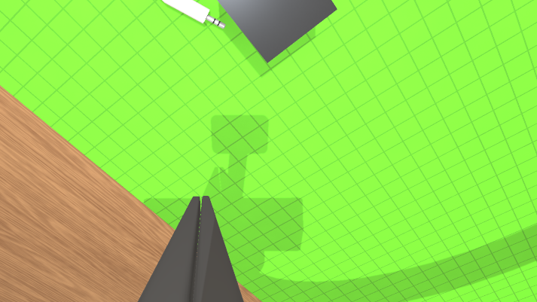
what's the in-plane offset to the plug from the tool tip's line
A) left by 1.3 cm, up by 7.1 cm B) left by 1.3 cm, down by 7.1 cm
A
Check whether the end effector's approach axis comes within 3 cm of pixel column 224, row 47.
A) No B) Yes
A
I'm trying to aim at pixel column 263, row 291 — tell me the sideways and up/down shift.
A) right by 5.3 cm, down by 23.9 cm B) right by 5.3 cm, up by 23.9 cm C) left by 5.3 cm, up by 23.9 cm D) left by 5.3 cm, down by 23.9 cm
A
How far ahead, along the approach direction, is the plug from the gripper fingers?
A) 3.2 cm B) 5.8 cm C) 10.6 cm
C
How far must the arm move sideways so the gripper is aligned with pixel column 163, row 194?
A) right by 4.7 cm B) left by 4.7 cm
B
